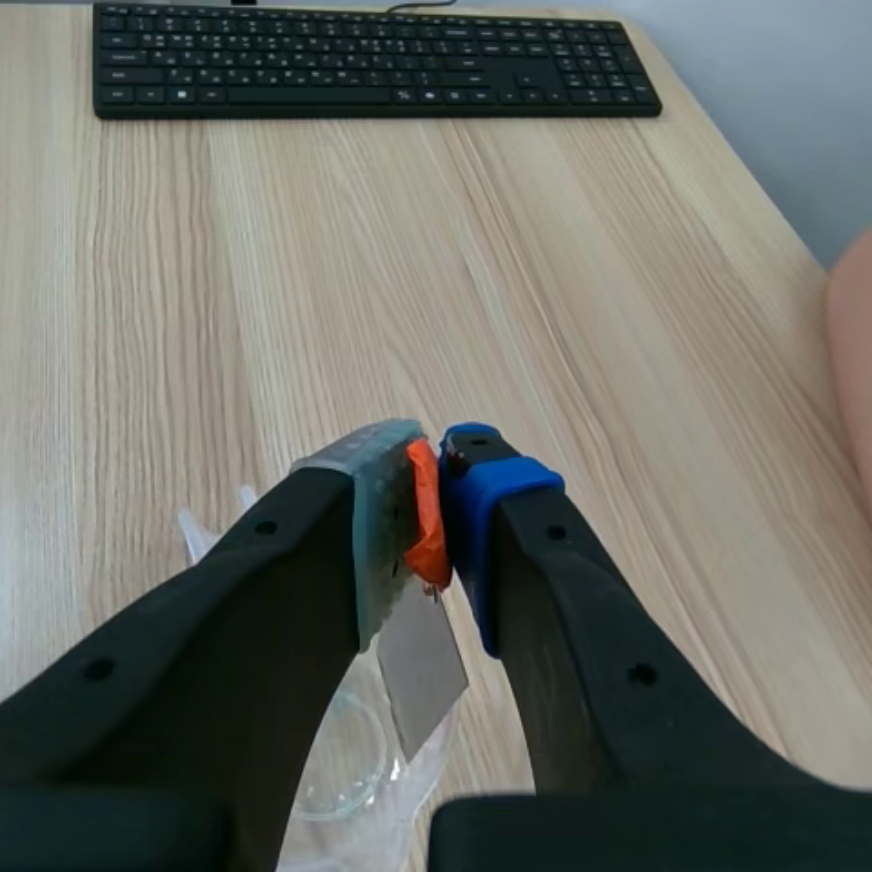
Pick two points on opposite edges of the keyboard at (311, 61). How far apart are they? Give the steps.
Physical span: about 40.7 cm
Endpoints: (95, 61), (640, 61)
Span in pixels = 640 - 95 = 545 px
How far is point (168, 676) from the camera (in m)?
0.063
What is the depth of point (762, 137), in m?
0.670
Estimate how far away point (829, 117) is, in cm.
63.1
